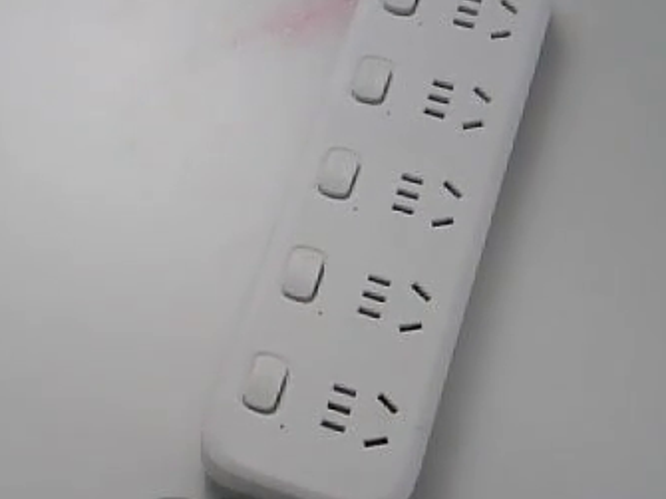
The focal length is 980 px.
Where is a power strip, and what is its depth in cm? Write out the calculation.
Location: (331, 382)
Edges: (292, 183), (482, 242)
Size in pixels = √((482 - 292)² + (242 - 183)²) = 199 px
True size ≈ 6.8 cm
Depth = focal length · true size / size in pixels = 980 · 6.8 / 199 = 33.5 cm
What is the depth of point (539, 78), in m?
0.396
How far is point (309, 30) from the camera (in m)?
0.408
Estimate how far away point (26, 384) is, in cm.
35.3
